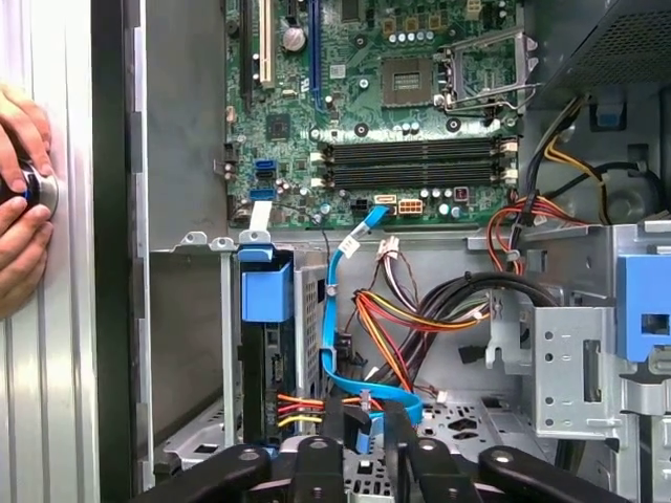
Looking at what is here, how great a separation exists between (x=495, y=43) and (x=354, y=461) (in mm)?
327

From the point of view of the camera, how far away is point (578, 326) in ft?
0.619

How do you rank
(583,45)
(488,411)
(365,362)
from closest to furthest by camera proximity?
(583,45)
(488,411)
(365,362)

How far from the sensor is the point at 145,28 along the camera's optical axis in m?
0.218

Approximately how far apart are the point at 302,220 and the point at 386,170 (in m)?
0.083

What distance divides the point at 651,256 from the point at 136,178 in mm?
247

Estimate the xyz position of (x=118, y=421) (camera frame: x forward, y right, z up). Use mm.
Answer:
(214, -113, -86)

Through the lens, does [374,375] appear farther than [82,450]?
No

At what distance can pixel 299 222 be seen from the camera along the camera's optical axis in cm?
36.0

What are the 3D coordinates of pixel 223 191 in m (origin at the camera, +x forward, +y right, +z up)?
(0.370, -0.100, 0.059)

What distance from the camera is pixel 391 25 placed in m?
0.339

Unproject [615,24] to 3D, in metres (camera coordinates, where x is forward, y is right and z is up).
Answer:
(0.213, 0.145, 0.121)

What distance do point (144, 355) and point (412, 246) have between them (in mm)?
225

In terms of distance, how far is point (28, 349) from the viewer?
42.4 centimetres

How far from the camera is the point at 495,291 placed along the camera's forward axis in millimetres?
295

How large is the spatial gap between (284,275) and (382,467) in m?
0.123

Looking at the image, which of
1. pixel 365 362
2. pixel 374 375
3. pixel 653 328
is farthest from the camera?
pixel 365 362

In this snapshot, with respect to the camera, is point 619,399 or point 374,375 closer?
point 619,399

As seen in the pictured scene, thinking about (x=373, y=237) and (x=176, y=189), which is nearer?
(x=176, y=189)

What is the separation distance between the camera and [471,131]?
337 millimetres

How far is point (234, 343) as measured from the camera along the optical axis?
22.6cm

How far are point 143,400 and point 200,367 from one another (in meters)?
0.102

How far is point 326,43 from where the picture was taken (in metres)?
0.356
